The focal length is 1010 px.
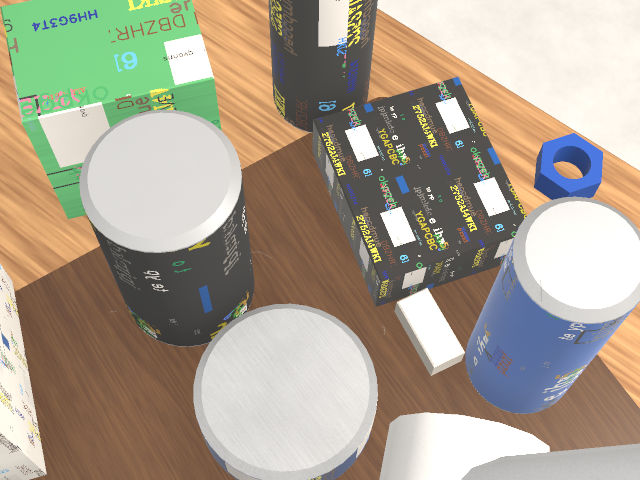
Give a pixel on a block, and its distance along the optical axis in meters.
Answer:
(429,331), 0.494 meters

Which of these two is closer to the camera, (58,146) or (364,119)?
(58,146)

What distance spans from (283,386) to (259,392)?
0.011 meters

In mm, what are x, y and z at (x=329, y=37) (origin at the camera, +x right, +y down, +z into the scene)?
(4, -95, 475)

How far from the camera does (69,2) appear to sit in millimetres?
473

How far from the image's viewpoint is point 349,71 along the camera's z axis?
0.506 m

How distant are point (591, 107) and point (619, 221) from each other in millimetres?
1355

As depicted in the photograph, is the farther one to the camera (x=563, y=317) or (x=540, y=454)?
(x=563, y=317)

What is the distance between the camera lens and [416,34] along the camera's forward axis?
588 millimetres

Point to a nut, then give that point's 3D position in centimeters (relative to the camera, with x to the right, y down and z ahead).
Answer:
[575,156], at (13.8, -4.5, 54.6)

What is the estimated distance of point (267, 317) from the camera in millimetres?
475

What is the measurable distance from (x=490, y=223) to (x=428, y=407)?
9.5cm

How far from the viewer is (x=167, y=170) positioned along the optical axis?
40.8 centimetres

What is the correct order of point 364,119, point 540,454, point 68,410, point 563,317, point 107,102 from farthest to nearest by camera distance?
point 364,119
point 68,410
point 107,102
point 563,317
point 540,454

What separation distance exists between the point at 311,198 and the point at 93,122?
13.1cm

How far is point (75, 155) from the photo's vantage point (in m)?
0.481

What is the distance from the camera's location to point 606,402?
1.625ft

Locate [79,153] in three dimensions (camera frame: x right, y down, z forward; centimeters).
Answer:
(-11.5, -4.1, 48.0)

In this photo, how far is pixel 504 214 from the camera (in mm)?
499
